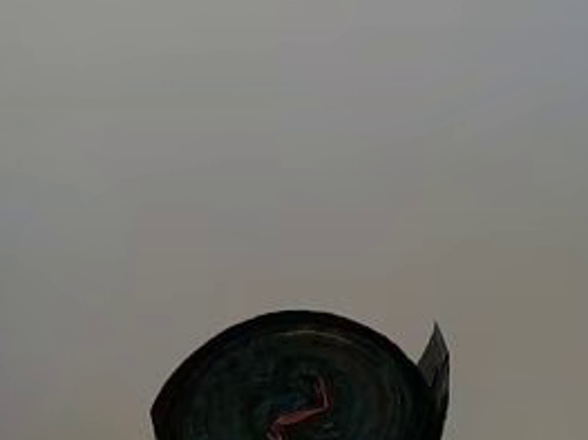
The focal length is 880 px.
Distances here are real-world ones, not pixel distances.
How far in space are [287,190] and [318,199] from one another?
0.016 meters

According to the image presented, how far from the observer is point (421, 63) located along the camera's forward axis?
40.9 cm

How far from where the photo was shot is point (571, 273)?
0.424 m

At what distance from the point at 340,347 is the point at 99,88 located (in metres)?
0.328

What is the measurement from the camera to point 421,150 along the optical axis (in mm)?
420

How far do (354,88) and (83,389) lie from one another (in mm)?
226

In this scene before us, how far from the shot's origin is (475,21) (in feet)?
1.309

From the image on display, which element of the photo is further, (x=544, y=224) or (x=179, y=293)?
(x=179, y=293)

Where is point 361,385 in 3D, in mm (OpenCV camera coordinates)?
(10, 25, 137)

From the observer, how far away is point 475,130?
41.3 cm

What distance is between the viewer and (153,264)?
46.2 cm

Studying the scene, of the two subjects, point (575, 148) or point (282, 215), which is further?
point (282, 215)

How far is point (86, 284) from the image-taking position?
47.3 centimetres

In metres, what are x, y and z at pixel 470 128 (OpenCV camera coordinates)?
(0.083, -0.043, 0.413)

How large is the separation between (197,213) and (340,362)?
1.034 feet

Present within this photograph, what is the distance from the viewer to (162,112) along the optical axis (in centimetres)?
43.8

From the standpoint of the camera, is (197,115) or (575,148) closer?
(575,148)

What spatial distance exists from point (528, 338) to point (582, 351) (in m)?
0.026

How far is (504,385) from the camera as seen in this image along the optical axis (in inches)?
17.56

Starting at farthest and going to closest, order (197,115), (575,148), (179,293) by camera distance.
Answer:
(179,293) > (197,115) > (575,148)

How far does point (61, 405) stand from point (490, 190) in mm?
264

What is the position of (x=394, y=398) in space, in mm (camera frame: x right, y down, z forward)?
(15, 27, 134)

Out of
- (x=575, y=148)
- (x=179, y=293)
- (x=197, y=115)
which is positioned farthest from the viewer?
(x=179, y=293)
